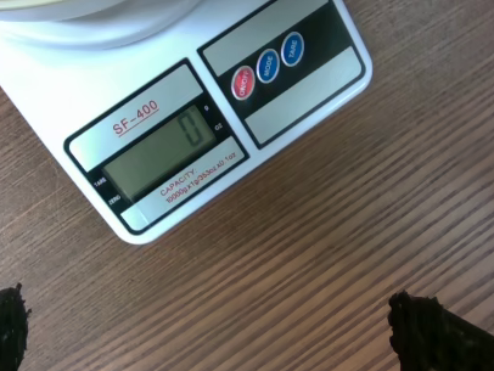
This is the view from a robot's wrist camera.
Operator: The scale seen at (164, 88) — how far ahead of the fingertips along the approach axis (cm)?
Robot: around 10.5 centimeters
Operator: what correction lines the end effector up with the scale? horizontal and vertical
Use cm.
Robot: left: 2.4 centimeters, up: 2.9 centimeters
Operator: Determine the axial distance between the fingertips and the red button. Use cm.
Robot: around 11.4 centimeters
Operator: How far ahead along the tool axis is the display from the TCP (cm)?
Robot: around 10.2 centimeters
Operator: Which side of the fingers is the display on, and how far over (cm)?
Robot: left: 1.6 centimeters
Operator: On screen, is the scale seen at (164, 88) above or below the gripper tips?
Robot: above
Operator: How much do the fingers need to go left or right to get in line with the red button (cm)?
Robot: right: 1.2 centimeters
